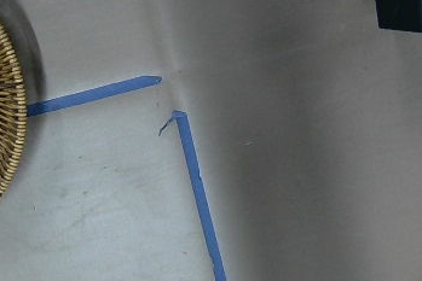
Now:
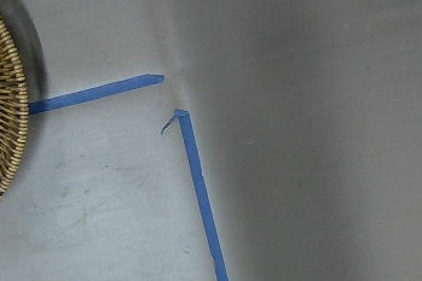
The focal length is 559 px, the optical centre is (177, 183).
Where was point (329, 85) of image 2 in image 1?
[327, 85]
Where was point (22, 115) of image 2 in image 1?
[20, 116]
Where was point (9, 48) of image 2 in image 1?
[7, 50]
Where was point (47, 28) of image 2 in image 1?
[45, 30]
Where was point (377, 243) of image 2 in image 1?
[376, 243]
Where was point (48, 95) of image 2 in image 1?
[47, 97]
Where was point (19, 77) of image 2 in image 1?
[17, 79]
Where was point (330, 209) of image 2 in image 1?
[328, 209]
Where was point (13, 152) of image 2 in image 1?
[12, 153]
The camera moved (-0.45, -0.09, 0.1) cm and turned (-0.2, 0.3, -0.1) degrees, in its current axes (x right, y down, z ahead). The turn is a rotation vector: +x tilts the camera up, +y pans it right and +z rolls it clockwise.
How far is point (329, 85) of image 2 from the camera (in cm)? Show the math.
In image 1: (327, 85)
Lens distortion: small
Corrected for the turn = (327, 85) rotated by (0.2, -0.3, 0.1) degrees = (324, 83)
Parallax in x = 324 - 329 = -5 px, too small to triangulate
Depth ~ 47.5 cm
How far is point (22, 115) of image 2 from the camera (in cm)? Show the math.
In image 1: (20, 116)
Lens distortion: small
Corrected for the turn = (20, 116) rotated by (0.2, -0.3, 0.1) degrees = (17, 114)
Parallax in x = 17 - 22 = -5 px, too small to triangulate
Depth ~ 45.7 cm
